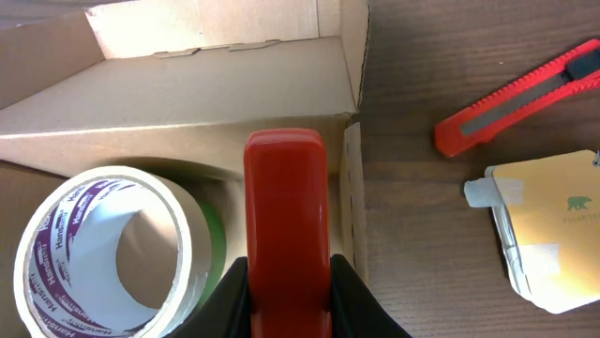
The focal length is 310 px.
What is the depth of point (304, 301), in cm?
7.6
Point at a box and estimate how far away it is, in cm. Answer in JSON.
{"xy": [144, 81], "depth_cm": 18.4}
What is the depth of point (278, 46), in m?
0.222
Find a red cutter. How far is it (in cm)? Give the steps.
Pixel: (567, 75)
Endpoints: (512, 82), (528, 114)
Size in pixels = √((528 - 512)² + (114 - 82)²) = 36 px
True size ≈ 2.5 cm
Distance = focal length · true size / size in pixels = 310 · 2.5 / 36 = 21.5 cm
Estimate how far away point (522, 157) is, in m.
0.202
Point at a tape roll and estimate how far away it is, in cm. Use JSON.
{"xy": [76, 301], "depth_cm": 16.0}
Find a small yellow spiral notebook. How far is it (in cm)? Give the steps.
Pixel: (545, 198)
Endpoints: (529, 161), (555, 312)
Size in pixels = √((555 - 529)² + (312 - 161)²) = 153 px
True size ≈ 8.8 cm
Distance = focal length · true size / size in pixels = 310 · 8.8 / 153 = 17.8 cm
